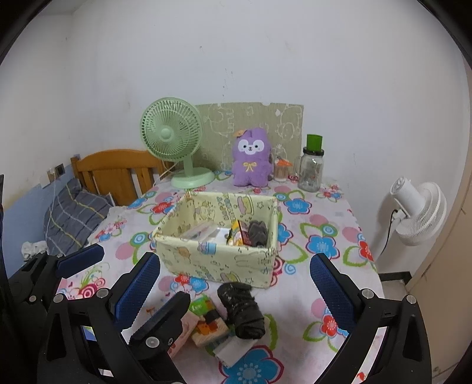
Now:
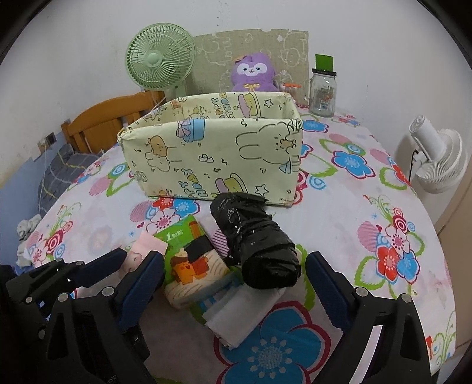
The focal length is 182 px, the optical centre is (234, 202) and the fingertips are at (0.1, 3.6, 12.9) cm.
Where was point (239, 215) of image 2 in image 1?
[234, 299]
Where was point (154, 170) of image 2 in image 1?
[179, 262]
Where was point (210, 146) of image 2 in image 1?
[218, 258]
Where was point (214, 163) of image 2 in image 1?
[220, 265]
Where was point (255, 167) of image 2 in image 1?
[245, 270]
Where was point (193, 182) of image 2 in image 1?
[205, 272]
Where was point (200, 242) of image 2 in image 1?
[212, 313]
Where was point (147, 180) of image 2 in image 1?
[172, 265]
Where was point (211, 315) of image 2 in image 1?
[217, 351]
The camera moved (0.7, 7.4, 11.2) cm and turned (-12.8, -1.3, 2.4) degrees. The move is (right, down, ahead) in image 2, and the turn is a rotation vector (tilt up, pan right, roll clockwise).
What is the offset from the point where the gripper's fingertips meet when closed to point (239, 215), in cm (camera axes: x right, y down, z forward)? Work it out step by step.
Same point in image 1: (234, 299)
Lens distortion: too large to triangulate
Depth by eye ~ 15.1 cm
Right of the camera = (x - centre x) * depth / focal length = (239 - 234) * 15.1 / 182 = 0.4 cm
Down from the camera = (y - centre y) * depth / focal length = (215 - 202) * 15.1 / 182 = 1.1 cm
From the fingertips = (right, down, depth) - fingertips = (0.4, 1.1, 15.1) - (0.1, 3.6, 12.9) = (0.3, -2.5, 2.2) cm
Between the fingers? no
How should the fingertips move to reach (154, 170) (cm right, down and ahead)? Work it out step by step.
Same point in image 1: (179, 262)
Lens distortion: too large to triangulate
Depth by eye ~ 18.9 cm
Right of the camera ~ -9.0 cm
Down from the camera ~ -3.6 cm
From the fingertips = (right, down, depth) - fingertips = (-9.0, -3.6, 18.9) - (0.1, 3.6, 12.9) = (-9.1, -7.2, 6.0) cm
Between the fingers? no
